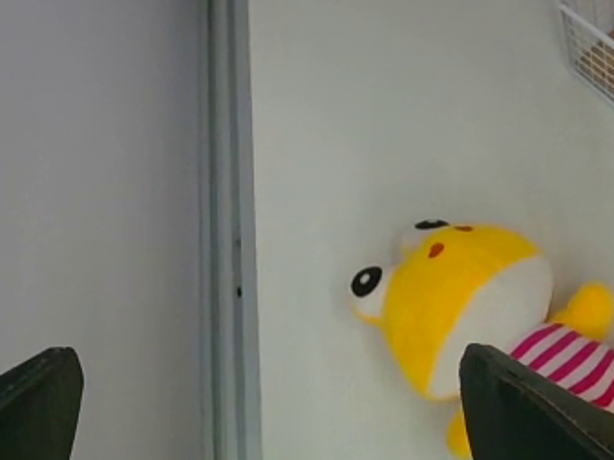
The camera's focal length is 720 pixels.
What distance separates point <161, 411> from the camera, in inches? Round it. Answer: Somewhere near 21 in.
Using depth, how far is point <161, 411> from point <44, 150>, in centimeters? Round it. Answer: Around 22 cm, point to point.
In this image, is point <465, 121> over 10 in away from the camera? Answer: yes
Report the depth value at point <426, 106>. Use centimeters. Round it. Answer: It's 56 cm away.
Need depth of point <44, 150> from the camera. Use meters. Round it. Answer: Estimated at 0.48 m.
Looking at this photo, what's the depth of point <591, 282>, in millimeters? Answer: 468 mm, roughly.
